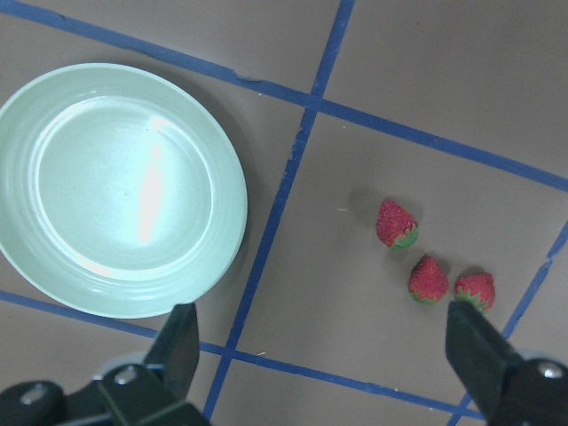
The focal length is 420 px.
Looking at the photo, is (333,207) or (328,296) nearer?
(333,207)

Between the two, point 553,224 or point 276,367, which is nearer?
point 553,224

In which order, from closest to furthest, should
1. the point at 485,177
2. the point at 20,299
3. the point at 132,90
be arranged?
the point at 132,90 → the point at 485,177 → the point at 20,299

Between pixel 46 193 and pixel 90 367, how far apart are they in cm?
17.5

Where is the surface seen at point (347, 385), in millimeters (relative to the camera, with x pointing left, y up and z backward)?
(-54, -168, -401)

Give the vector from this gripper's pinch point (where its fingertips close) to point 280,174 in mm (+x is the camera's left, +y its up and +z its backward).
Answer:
(20, 68, -170)

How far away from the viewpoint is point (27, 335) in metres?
0.377

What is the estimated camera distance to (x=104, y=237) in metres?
0.337

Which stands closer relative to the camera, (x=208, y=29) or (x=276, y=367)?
(x=208, y=29)

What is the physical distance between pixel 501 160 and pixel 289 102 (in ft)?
0.568

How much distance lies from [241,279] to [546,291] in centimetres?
27.1

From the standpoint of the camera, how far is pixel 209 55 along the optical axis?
298 mm

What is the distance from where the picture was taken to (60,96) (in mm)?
292

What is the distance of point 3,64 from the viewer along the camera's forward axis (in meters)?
0.299

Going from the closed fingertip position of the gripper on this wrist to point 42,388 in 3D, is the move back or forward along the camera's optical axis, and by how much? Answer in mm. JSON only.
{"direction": "back", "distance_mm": 65}

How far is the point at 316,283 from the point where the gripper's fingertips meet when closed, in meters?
0.206

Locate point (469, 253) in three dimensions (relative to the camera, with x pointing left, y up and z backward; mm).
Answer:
(-153, -36, -355)

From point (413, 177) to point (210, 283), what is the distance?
0.183 m

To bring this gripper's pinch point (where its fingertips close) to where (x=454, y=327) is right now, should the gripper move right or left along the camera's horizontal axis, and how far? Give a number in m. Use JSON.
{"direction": "right", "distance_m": 0.042}

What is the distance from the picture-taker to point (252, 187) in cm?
33.2

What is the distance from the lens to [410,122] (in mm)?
316

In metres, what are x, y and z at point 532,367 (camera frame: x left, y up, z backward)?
(-0.060, -0.039, -0.102)

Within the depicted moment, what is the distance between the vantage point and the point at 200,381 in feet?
1.302

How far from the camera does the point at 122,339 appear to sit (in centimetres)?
38.0

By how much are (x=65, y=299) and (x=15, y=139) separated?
12.9cm

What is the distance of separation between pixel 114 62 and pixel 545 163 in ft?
1.110

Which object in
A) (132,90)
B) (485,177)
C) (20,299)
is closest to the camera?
(132,90)
